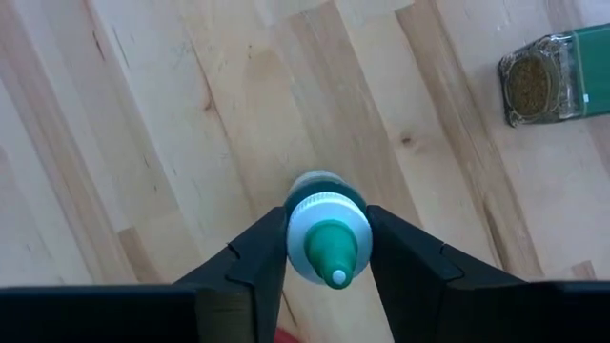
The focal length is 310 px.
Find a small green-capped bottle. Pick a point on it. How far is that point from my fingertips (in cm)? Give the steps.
Where the fingertips would meet: at (332, 224), depth ≈ 10.9 cm
Small green-capped bottle: at (327, 237), depth ≈ 8.7 cm
Ahead = object depth − fingertip depth = 8.7 − 10.9 = -2.2 cm
Right of the fingertips ≈ -0.4 cm
Down from the fingertips ≈ 0.0 cm
Total distance = √(ahead² + right² + down²) = √((-2.2)² + (-0.4)² + 0.0²) = 2.2 cm
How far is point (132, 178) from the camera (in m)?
0.19
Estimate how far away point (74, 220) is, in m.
0.20
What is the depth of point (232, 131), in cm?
18.9
